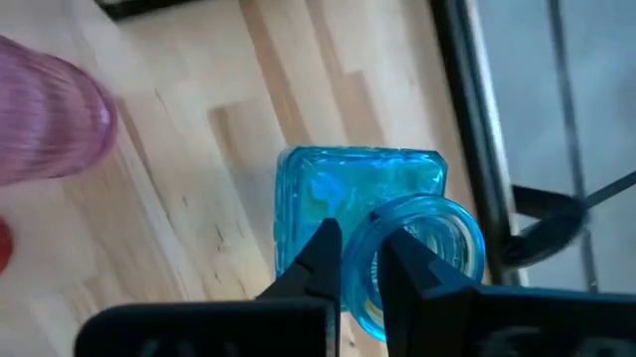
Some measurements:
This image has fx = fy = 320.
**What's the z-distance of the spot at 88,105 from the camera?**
15.3 cm

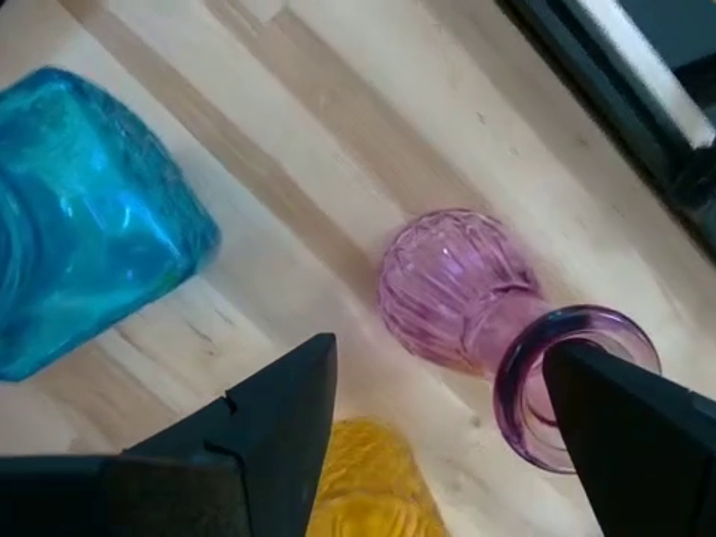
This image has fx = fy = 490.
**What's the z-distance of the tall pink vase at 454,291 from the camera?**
19.8 cm

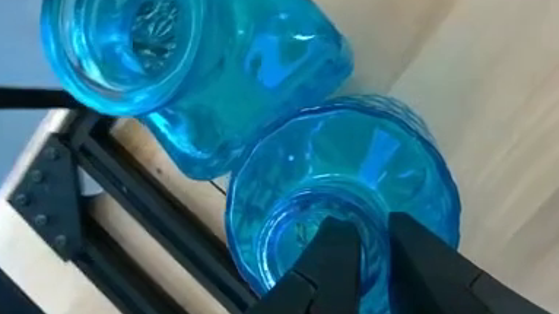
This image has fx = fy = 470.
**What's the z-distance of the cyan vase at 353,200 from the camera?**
9.9 cm

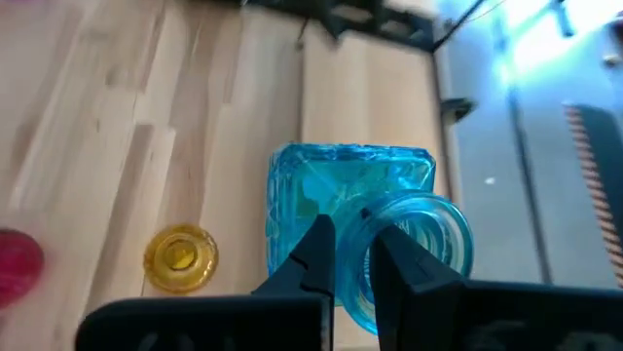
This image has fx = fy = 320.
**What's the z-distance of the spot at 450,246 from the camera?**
10.0 cm

